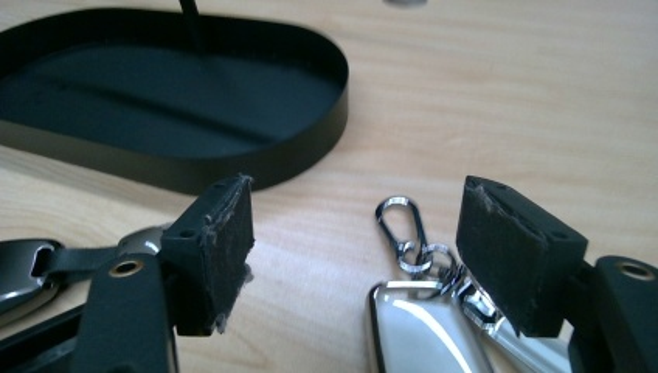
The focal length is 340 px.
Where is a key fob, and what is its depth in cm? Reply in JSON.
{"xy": [424, 338], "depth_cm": 11.7}
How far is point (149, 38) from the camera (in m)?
0.305
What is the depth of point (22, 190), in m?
0.196
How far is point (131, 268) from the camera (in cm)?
6.7
